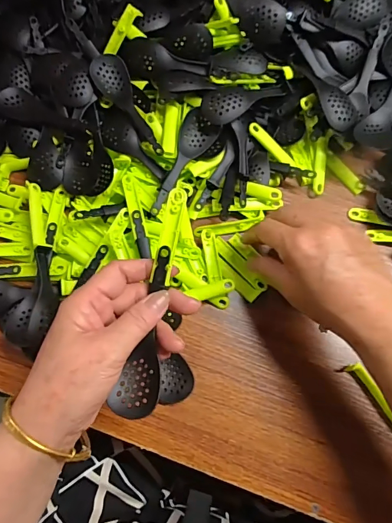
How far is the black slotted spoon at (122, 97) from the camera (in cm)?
42.5
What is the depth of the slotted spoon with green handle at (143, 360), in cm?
30.0
